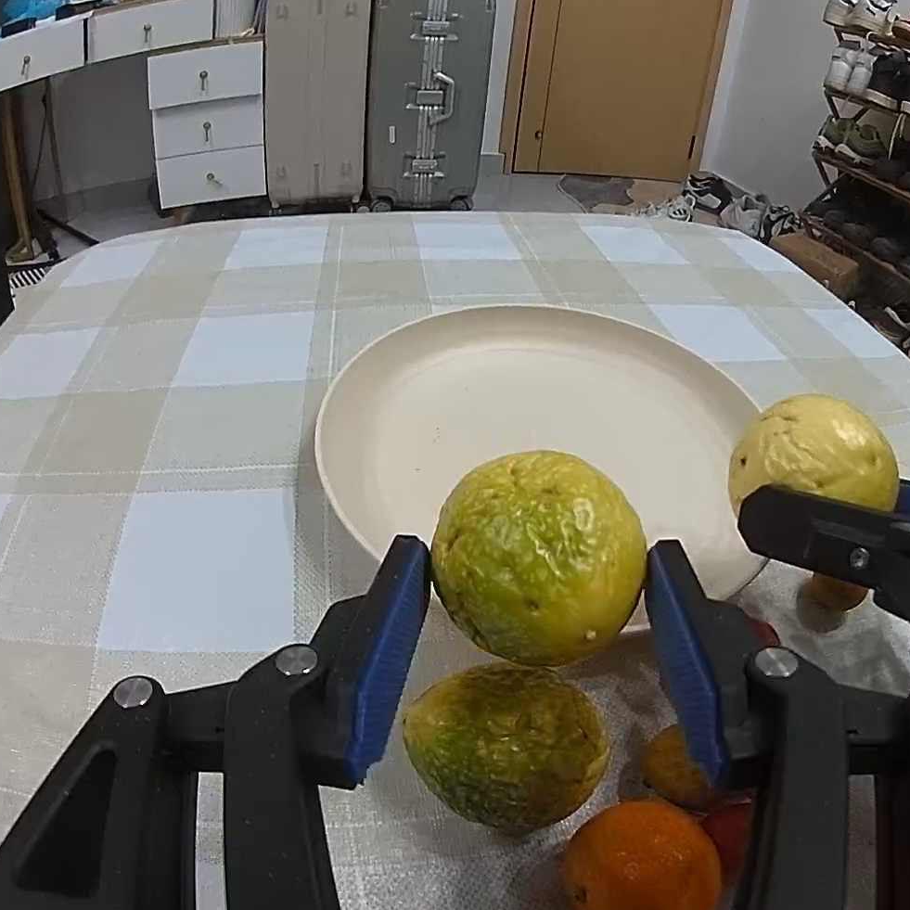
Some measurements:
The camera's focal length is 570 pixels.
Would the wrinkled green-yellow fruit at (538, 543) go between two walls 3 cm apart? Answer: No.
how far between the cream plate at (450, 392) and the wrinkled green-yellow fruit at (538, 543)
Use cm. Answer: Roughly 17.5 cm.
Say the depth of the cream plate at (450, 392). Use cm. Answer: Roughly 27.2 cm.
